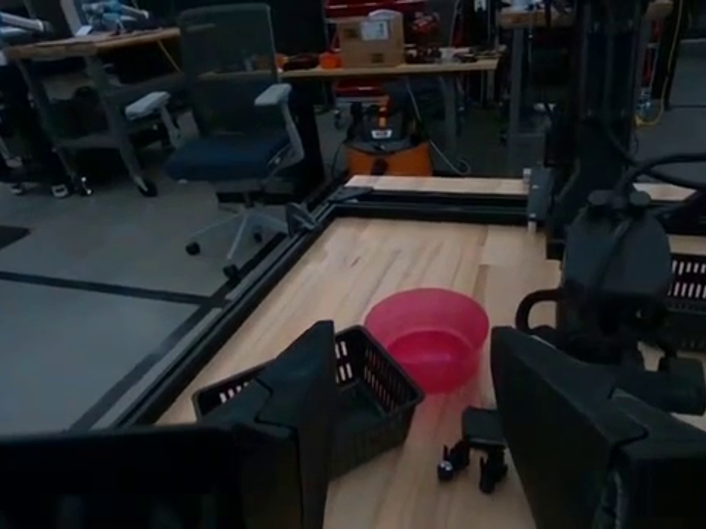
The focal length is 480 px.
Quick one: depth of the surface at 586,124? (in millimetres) ~339 millimetres
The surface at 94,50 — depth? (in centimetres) ~308.5 centimetres
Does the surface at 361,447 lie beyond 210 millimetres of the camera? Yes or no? yes
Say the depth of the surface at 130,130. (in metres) ~3.497 metres
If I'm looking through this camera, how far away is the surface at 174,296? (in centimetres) ~222.3 centimetres
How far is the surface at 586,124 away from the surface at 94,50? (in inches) ~136.9 inches
